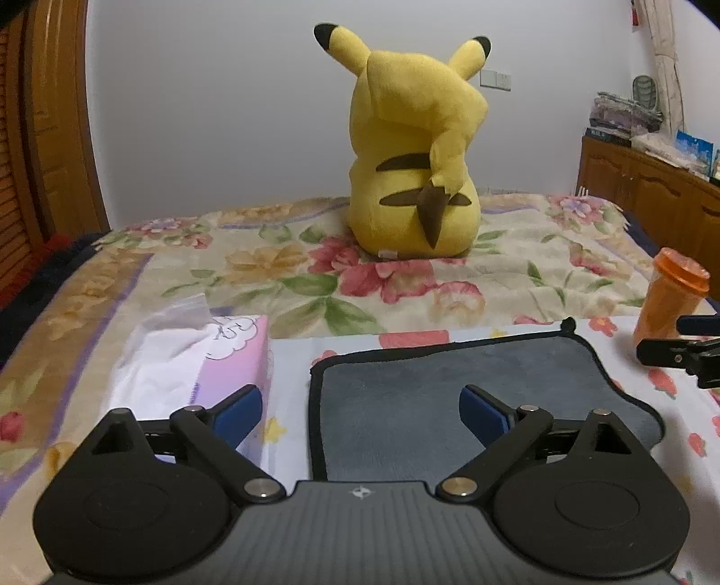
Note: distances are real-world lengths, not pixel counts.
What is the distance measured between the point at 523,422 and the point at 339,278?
0.421 metres

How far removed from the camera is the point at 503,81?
1.236 metres

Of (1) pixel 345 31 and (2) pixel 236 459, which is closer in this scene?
(2) pixel 236 459

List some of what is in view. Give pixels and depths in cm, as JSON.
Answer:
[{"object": "pink tissue box", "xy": [225, 356], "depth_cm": 24.2}, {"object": "yellow plush toy", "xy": [414, 149], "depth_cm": 47.9}, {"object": "floral blanket", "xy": [315, 279], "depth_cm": 49.6}, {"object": "grey towel", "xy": [450, 405], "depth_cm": 26.7}]

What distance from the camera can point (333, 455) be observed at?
22.3 cm

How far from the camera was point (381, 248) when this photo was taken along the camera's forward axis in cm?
54.6

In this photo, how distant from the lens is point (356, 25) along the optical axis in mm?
1050

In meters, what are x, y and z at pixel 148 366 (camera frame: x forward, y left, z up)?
(0.209, 0.159, -0.040)

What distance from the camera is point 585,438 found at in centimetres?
7.2

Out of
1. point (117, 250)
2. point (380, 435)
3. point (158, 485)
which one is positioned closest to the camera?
point (158, 485)

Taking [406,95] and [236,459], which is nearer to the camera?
[236,459]

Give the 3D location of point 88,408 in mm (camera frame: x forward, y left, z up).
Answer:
(261, 300, -106)

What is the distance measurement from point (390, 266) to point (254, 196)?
1184 millimetres

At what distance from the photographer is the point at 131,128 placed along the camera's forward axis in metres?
1.126

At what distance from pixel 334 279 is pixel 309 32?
128.2 cm

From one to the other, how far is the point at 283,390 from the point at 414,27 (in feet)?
5.148

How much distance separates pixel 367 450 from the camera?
0.227 metres

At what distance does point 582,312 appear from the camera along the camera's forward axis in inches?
16.63
